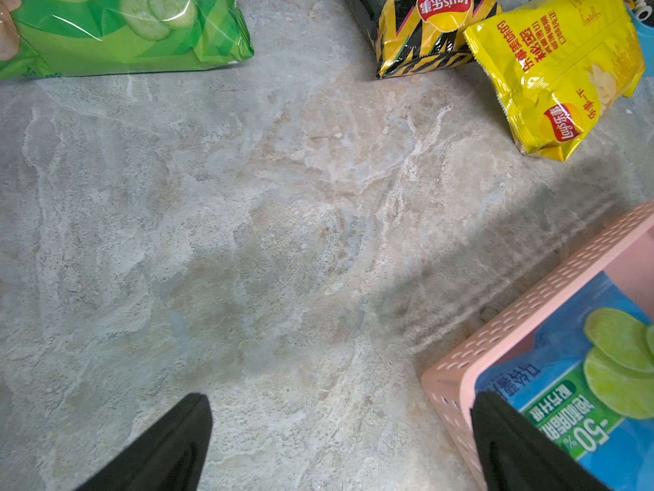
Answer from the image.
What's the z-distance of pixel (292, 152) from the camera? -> around 27.8 centimeters
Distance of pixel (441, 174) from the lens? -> around 28.8 centimeters
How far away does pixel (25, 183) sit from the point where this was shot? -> around 24.1 centimeters
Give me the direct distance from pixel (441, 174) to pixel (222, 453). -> around 29.7 centimeters
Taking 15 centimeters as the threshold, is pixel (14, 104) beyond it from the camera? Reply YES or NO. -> YES
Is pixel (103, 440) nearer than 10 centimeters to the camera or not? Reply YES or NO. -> NO
